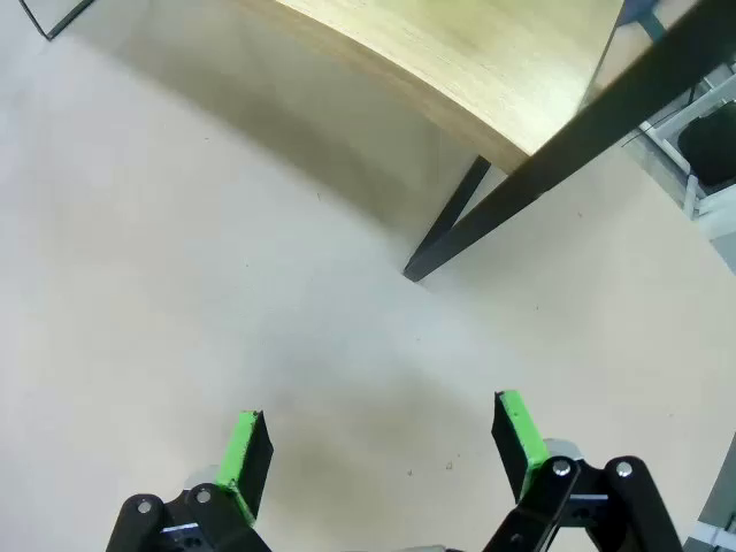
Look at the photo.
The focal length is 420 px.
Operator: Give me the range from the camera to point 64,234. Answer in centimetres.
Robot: 24.0 cm
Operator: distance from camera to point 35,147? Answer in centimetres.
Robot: 24.5 cm
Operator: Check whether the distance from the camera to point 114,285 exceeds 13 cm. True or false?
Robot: true
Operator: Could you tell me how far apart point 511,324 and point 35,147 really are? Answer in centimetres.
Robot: 39.4 cm
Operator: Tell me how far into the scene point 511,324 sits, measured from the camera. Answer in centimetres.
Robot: 27.1 cm
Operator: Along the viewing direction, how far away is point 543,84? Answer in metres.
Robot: 0.112 m
